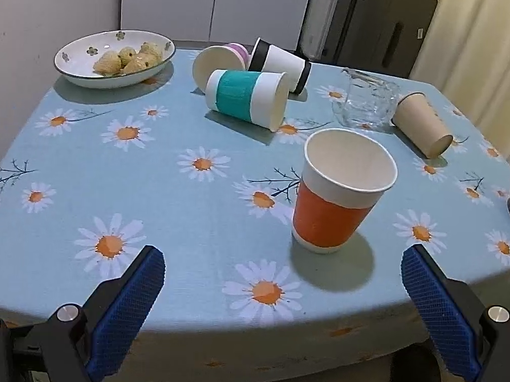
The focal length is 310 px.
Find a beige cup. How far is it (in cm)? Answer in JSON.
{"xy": [416, 119], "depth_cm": 42.8}
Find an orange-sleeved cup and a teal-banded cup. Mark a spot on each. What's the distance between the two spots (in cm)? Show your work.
Orange-sleeved cup: pixel (349, 171), depth ≈ 26.2 cm
Teal-banded cup: pixel (256, 98), depth ≈ 35.4 cm
Offset across the image ≈ 11.9 cm
Depth offset = 35.4 - 26.2 = 9.2 cm
Total distance = sqrt(offset across the image^2 + depth offset^2) = sqrt(11.9^2 + 9.2^2) = 15.0 cm
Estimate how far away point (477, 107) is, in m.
1.051
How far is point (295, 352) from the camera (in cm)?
25.1
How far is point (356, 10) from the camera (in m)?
1.204
